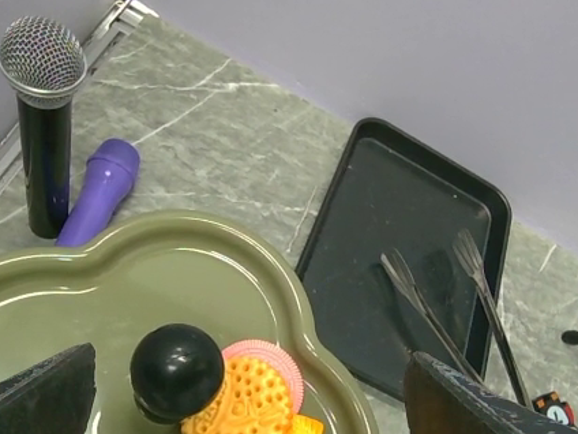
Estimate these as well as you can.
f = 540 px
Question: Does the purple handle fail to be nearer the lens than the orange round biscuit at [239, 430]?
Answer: yes

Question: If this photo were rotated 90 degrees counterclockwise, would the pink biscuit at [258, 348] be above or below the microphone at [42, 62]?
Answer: above

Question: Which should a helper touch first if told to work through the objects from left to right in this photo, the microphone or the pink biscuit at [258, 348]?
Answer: the microphone

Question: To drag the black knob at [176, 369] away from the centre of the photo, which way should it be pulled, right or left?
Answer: left

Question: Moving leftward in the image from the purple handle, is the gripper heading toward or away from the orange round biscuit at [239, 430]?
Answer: away from

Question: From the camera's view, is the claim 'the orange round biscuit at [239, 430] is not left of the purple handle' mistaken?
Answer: no

